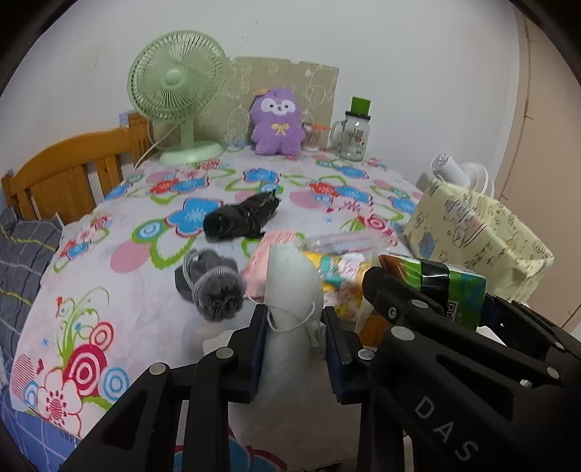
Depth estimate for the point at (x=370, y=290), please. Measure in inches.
4.4
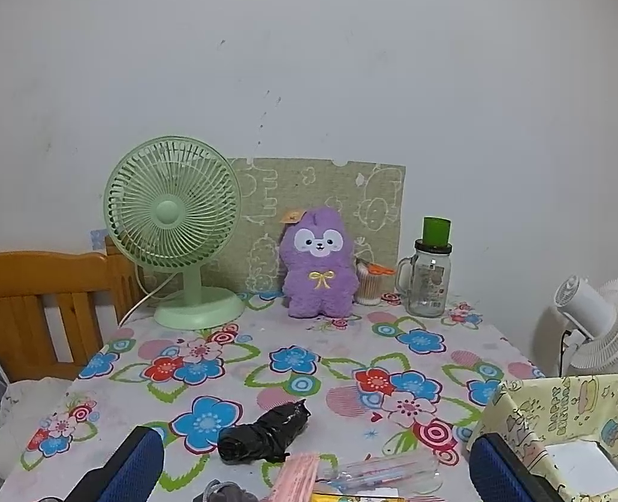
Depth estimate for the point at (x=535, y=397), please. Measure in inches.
11.4
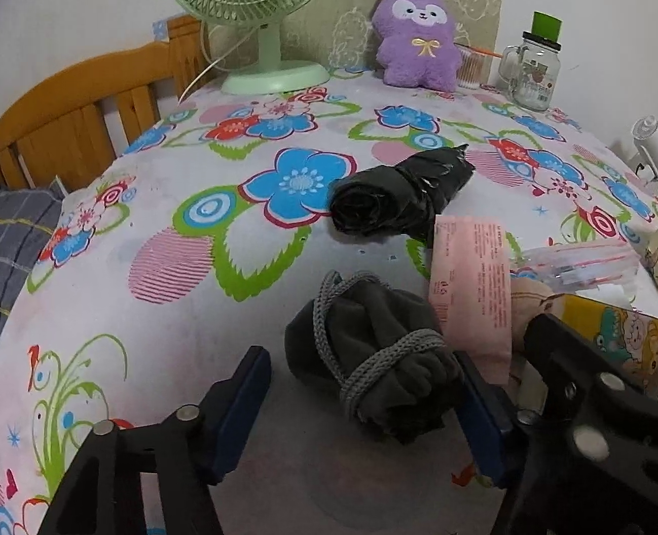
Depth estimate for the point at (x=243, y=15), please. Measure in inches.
11.2
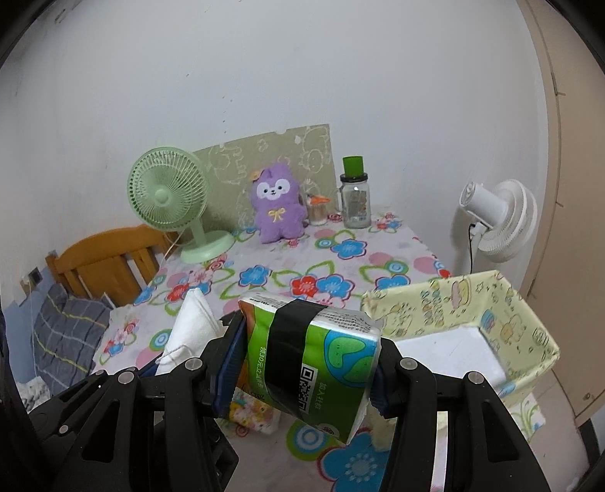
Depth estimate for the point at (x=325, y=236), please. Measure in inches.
24.2
